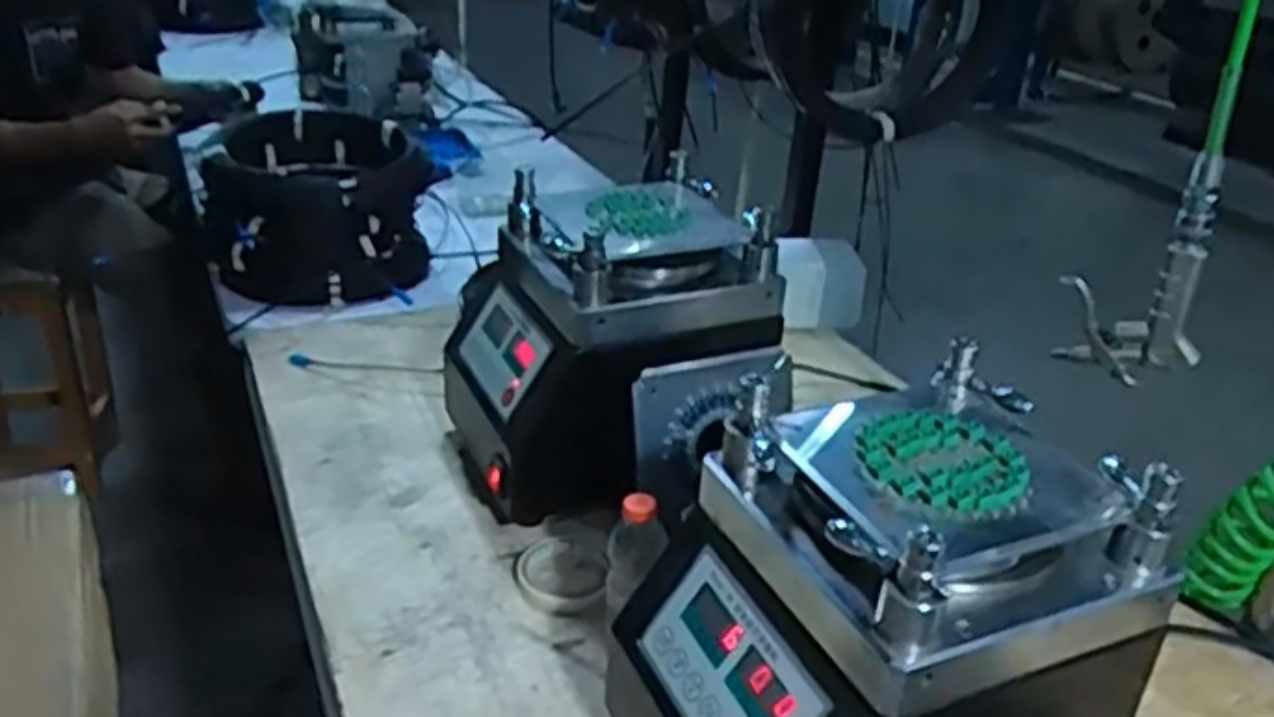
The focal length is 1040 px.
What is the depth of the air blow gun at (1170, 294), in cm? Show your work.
Edges: (1202, 151), (1177, 367)
True span ≈ 15.6 cm
Span in pixels = √((1202 - 1177)² + (367 - 151)²) = 217 px
Depth = focal length · true span / span in pixels = 1040 · 15.6 / 217 = 74.8 cm
